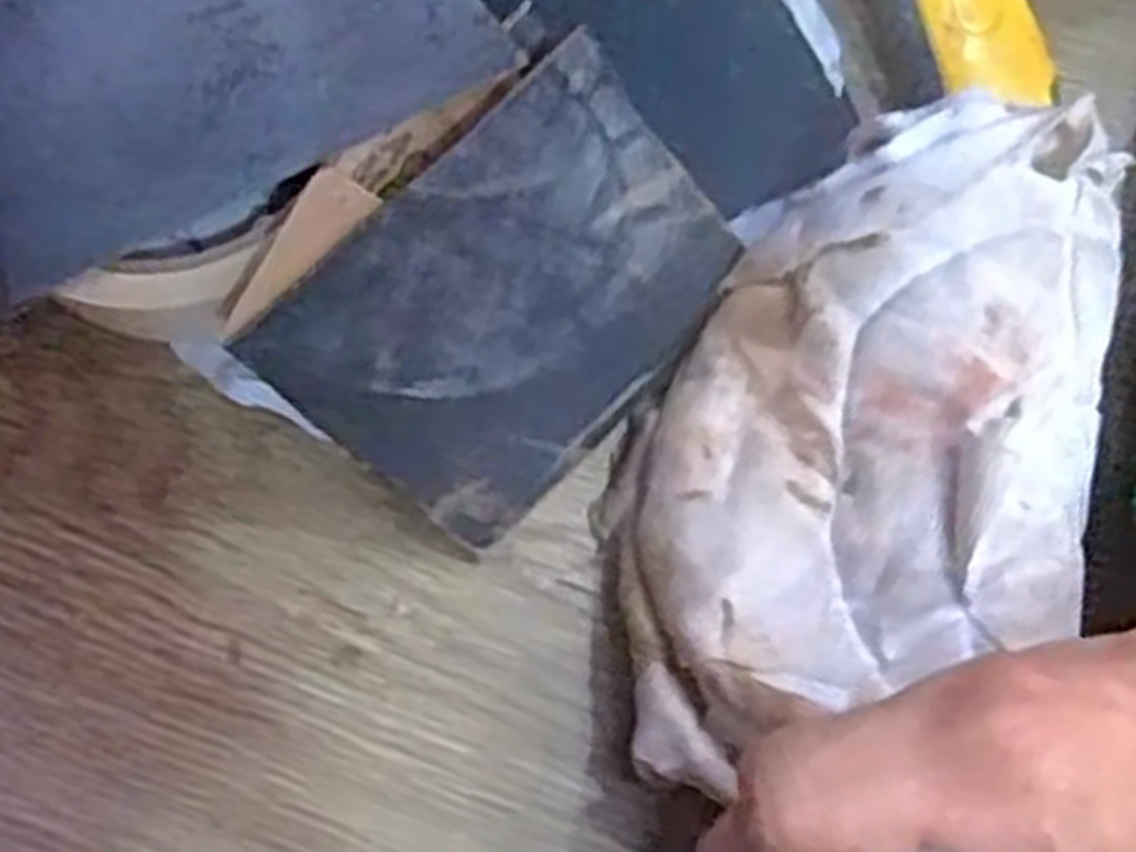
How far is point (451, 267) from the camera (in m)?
0.276
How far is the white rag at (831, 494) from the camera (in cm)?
27.3
